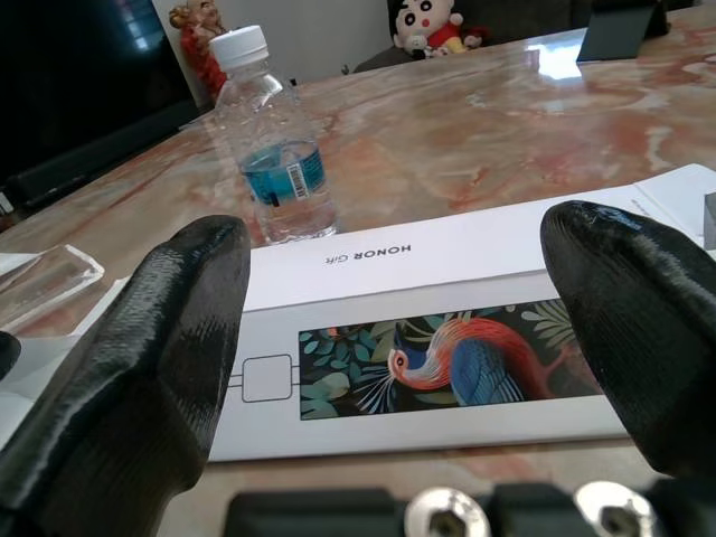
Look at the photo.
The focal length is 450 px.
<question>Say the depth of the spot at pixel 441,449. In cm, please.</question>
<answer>16 centimeters</answer>
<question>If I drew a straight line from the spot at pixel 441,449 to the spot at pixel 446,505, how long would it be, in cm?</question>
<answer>10 centimeters</answer>
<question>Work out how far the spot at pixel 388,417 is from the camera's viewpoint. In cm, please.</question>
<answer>17 centimeters</answer>
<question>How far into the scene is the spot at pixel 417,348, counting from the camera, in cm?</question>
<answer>17 centimeters</answer>
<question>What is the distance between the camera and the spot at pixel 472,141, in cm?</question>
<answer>43 centimeters</answer>
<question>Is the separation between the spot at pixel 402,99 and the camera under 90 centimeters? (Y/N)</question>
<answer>Y</answer>
